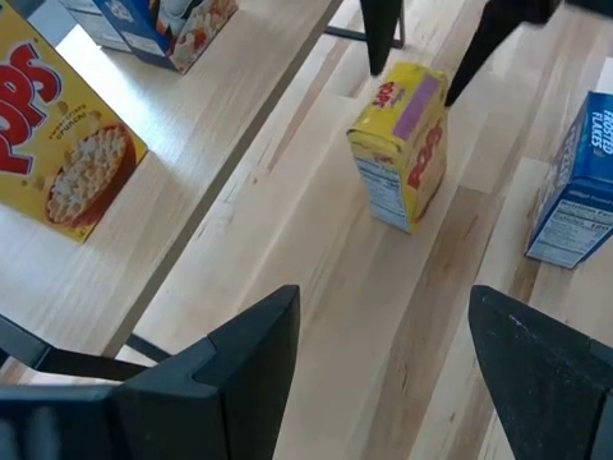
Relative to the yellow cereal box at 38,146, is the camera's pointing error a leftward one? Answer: no
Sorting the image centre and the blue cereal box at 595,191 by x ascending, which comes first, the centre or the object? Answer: the centre
